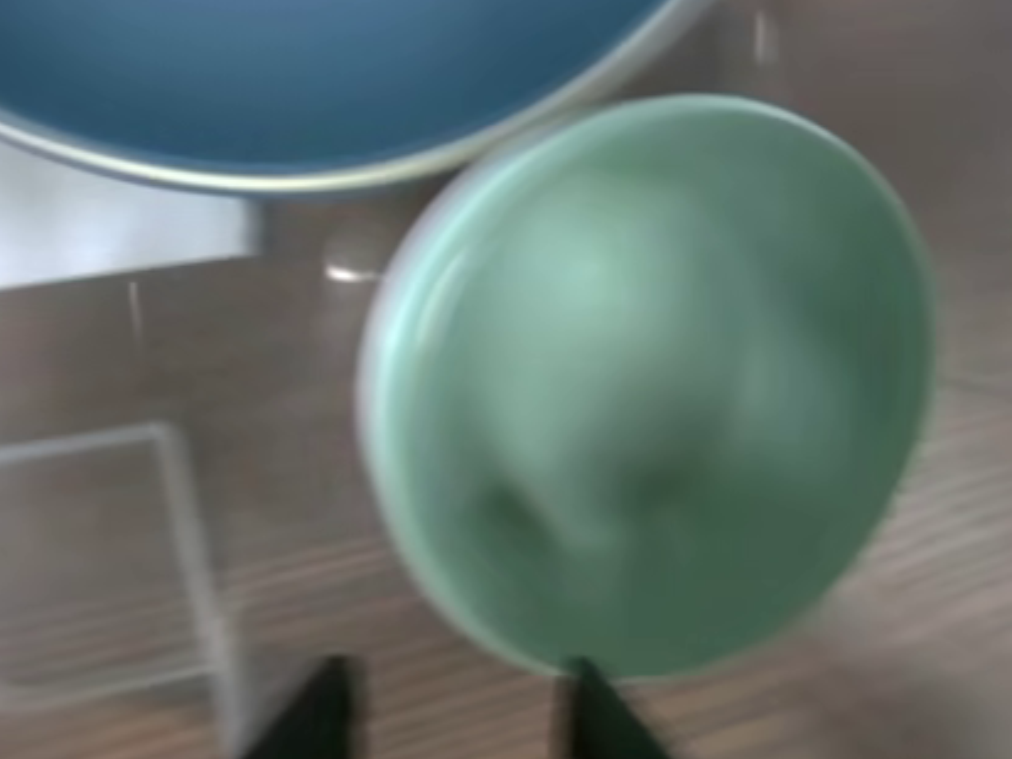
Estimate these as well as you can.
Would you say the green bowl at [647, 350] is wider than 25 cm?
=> No.
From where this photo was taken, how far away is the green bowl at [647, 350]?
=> 20.7 cm.
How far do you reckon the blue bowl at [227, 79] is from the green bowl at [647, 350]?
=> 11.7 cm.
